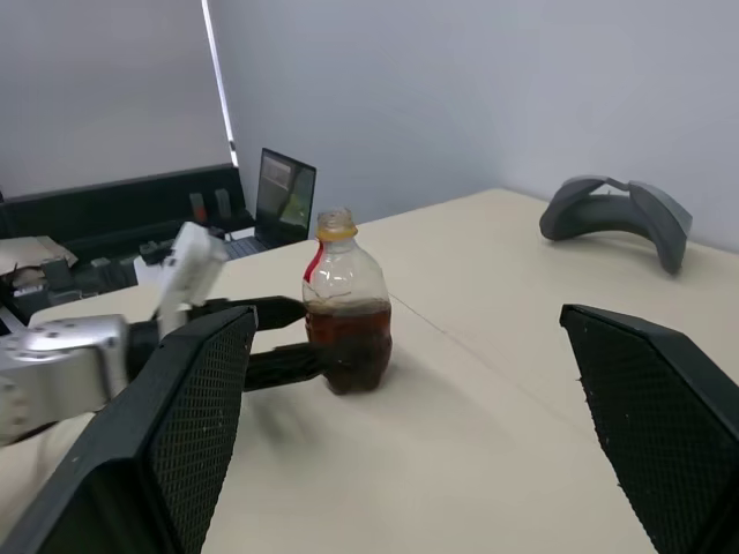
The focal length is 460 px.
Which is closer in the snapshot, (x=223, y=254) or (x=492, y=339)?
(x=223, y=254)

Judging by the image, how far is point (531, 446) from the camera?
0.31m

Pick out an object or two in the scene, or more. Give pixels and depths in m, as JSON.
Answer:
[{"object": "pale beige table", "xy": [486, 347], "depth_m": 0.418}]

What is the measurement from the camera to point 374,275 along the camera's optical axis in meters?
0.35

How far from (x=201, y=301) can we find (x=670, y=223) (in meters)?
0.48

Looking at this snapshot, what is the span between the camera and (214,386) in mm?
77

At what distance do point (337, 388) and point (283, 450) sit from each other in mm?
67

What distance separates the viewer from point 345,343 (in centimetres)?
34.7

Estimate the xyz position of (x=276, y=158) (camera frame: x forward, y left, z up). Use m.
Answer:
(0.941, 0.172, 0.249)

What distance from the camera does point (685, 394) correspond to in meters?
0.07

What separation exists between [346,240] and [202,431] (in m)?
0.28

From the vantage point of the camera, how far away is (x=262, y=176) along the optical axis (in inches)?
39.15

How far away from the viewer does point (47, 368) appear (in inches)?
9.77

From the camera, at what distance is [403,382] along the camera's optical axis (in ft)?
1.27

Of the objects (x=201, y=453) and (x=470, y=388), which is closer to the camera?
(x=201, y=453)

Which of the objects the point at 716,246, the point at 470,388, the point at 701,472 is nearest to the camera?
the point at 701,472

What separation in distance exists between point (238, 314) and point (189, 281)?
20.4 cm

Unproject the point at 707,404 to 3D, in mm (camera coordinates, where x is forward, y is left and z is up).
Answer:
(62, -48, -17)
